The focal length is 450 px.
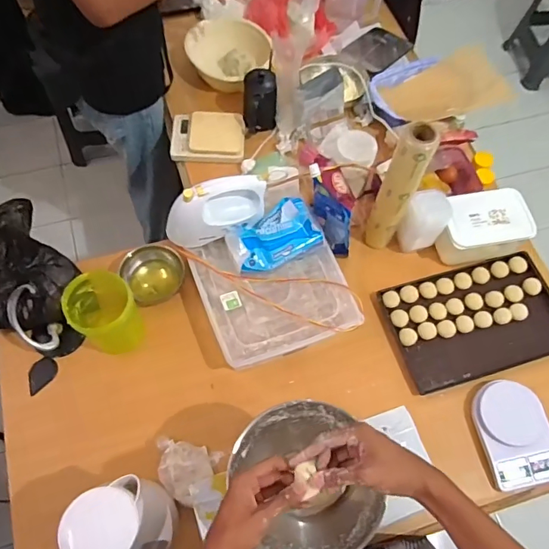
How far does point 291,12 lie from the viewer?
1281 mm

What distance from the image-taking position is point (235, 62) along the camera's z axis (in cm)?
128.7

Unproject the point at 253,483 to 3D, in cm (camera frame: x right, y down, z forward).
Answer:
(-2.4, 24.6, 49.2)

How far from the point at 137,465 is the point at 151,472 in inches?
1.15

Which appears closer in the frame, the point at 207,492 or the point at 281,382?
the point at 207,492

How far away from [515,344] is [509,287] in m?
0.13

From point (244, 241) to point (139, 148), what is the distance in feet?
1.72

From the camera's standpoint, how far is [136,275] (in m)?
0.93

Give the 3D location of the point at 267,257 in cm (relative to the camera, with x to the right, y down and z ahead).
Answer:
(-1.2, -2.4, 88.0)

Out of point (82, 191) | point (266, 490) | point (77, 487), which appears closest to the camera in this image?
point (266, 490)

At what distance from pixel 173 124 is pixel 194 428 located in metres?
0.75

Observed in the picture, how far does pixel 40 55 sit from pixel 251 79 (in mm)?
471

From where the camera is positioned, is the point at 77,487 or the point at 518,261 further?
the point at 518,261

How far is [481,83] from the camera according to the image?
1.18m

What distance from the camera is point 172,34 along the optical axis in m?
1.30

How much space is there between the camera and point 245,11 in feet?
4.41

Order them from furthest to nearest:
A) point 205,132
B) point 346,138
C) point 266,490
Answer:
1. point 205,132
2. point 346,138
3. point 266,490

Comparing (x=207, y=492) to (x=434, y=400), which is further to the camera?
(x=434, y=400)

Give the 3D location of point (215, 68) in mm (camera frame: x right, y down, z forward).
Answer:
(-157, -533, 1287)

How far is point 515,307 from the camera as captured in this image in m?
0.95

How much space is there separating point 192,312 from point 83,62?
0.59 meters

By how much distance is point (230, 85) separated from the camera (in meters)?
1.24

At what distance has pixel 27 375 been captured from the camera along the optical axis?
0.85 metres
